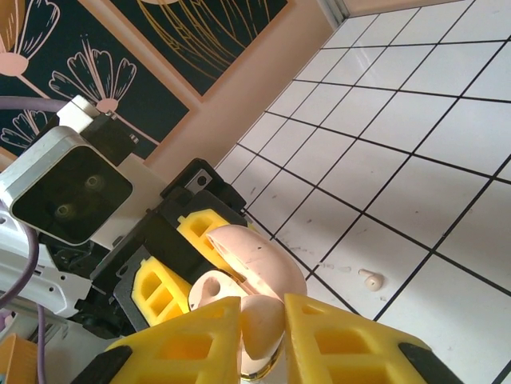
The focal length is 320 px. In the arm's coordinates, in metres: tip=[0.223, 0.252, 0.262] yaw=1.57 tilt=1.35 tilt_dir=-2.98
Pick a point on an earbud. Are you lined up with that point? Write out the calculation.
Earbud: pixel (262, 320)
Where the gripper would land, going straight down: (262, 311)
Error right in the picture ≈ -0.001 m
Error up in the picture ≈ -0.003 m
Picture right, in the arm's axes = (cos(yaw), sin(yaw)) = (cos(1.57), sin(1.57)) = (0.001, 1.000)
Picture up, in the arm's axes = (-sin(yaw), cos(yaw)) = (-1.000, 0.001)
Move = error right * picture right + error up * picture up = -0.001 * (0.001, 1.000) + (-0.003) * (-1.000, 0.001) = (0.003, -0.001) m
Goal = tip + move = (0.223, 0.252) + (0.003, -0.001) = (0.226, 0.251) m
Distance to move = sqrt(0.003^2 + (-0.001)^2) = 0.003 m
Lined up (within 0.02 m)? 0.003 < 0.02, so yes
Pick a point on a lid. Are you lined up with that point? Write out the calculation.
Lid: pixel (255, 260)
Where the gripper would land, going straight down: (262, 311)
Error right in the picture ≈ -0.007 m
Error up in the picture ≈ 0.024 m
Picture right, in the arm's axes = (cos(yaw), sin(yaw)) = (cos(1.57), sin(1.57)) = (0.001, 1.000)
Picture up, in the arm's axes = (-sin(yaw), cos(yaw)) = (-1.000, 0.001)
Move = error right * picture right + error up * picture up = -0.007 * (0.001, 1.000) + 0.024 * (-1.000, 0.001) = (-0.024, -0.007) m
Goal = tip + move = (0.223, 0.252) + (-0.024, -0.007) = (0.199, 0.245) m
Distance to move = sqrt((-0.024)^2 + (-0.007)^2) = 0.025 m
Lined up (within 0.02 m)? 0.025 >= 0.02, so no
